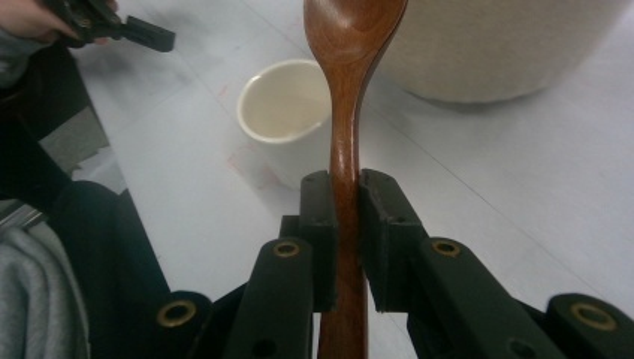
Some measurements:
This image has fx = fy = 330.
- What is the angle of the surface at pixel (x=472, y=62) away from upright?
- around 3 deg
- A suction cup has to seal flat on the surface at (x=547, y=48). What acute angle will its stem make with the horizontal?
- around 1 deg
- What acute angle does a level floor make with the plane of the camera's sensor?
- around 30 deg
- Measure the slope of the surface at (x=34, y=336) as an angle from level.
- around 45 deg
